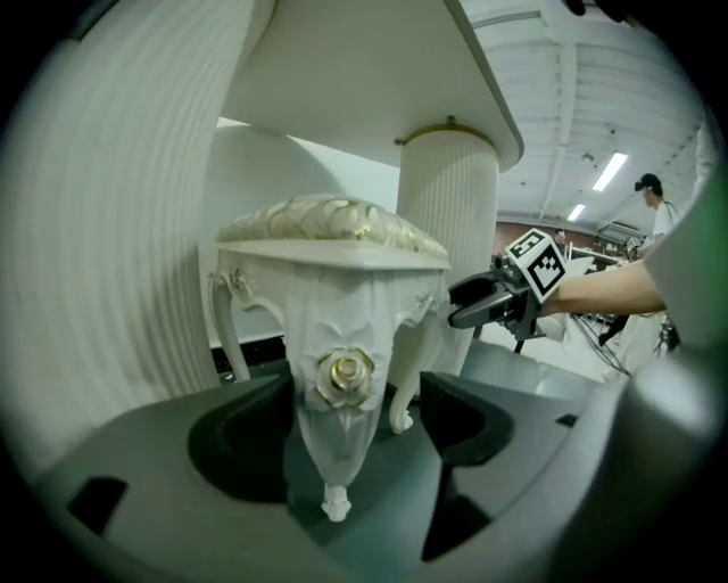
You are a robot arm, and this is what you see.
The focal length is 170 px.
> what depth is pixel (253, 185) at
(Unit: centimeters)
Somewhere near 37.6 centimeters.
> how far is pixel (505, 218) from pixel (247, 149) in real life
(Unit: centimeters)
~793.3 centimeters
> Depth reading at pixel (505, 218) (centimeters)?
524.1 centimeters, roughly.
